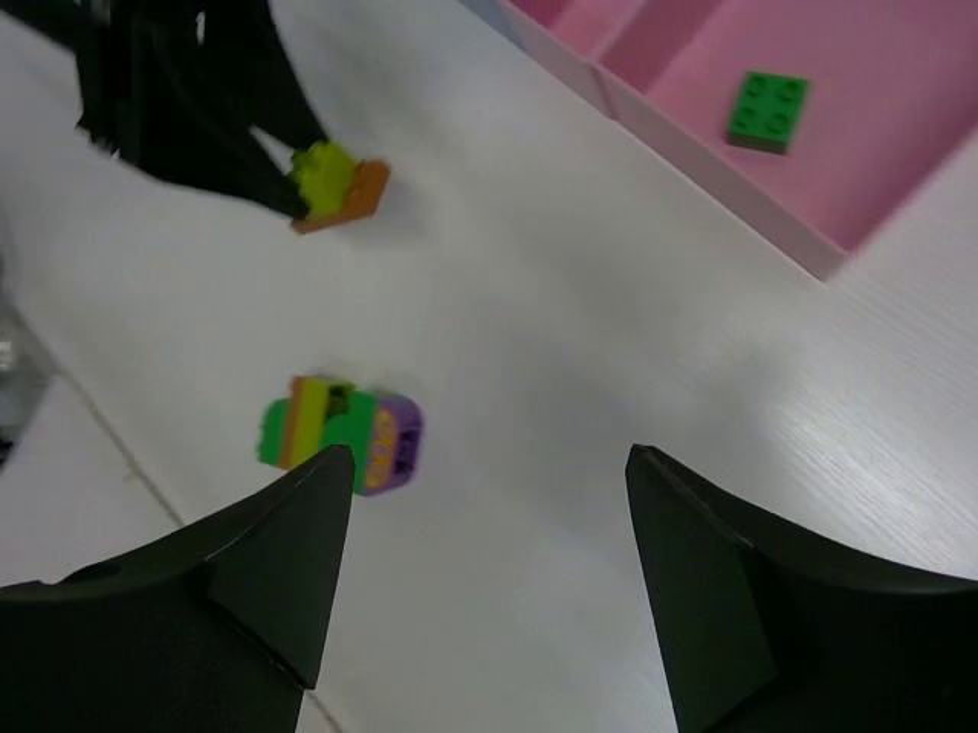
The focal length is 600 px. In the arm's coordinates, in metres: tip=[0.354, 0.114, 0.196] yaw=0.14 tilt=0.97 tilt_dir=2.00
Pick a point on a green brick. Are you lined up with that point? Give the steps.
Green brick: at (769, 110)
Spot straight below the gripper: (632, 431)
Gap right in the picture ≈ 0.075 m
Gap up in the picture ≈ 0.163 m
Picture right, in the arm's axes = (cos(yaw), sin(yaw)) = (cos(0.14), sin(0.14)) = (0.990, 0.140)
Picture up, in the arm's axes = (-sin(yaw), cos(yaw)) = (-0.140, 0.990)
Move = gap right × picture right + gap up × picture up = 0.075 × (0.990, 0.140) + 0.163 × (-0.140, 0.990) = (0.051, 0.172) m
New position = tip + move = (0.354, 0.114) + (0.051, 0.172) = (0.405, 0.286) m
Length of the move = √(0.051² + 0.172²) = 0.179 m
Lined up (within 0.02 m)? 0.179 ≥ 0.02, so no
